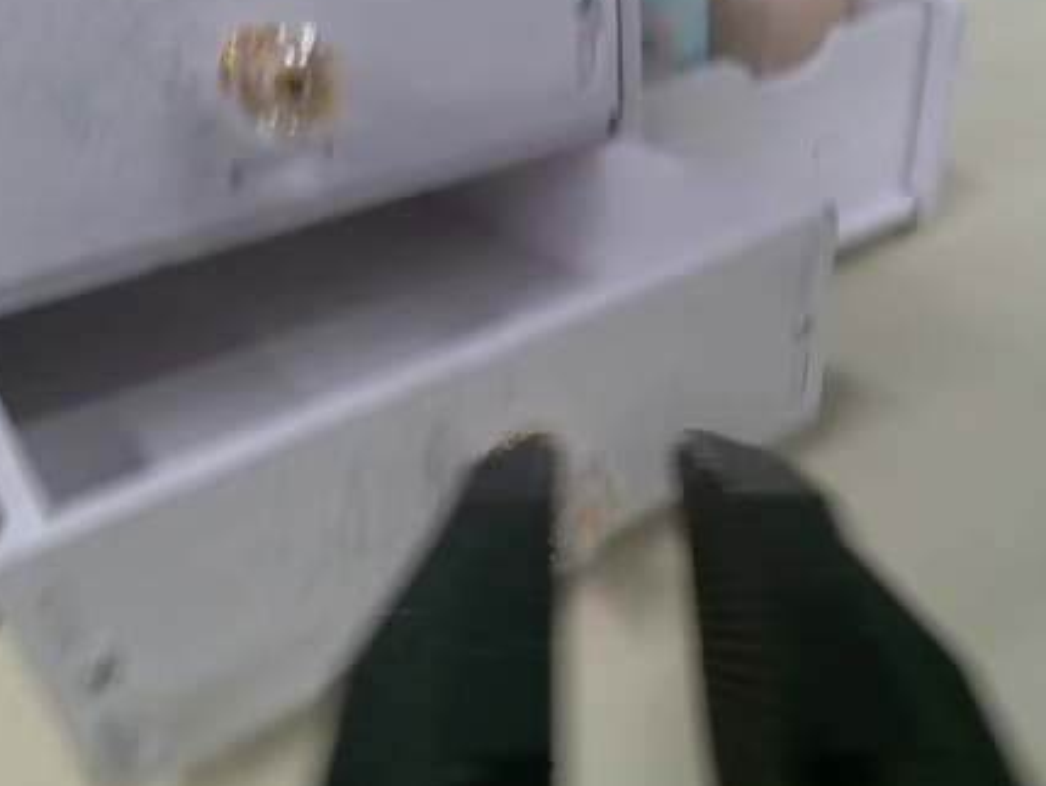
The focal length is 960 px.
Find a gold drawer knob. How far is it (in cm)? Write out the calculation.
Position in the image: (276, 64)
Edges: (220, 81), (336, 81)
Span in pixels = 336 - 220 = 116 px
Real span ≈ 2.1 cm
Distance from the camera = focal length · real span / span in pixels = 960 · 2.1 / 116 = 17.4 cm
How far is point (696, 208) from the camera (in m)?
0.205
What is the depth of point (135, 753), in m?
0.141
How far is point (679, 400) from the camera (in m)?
0.180
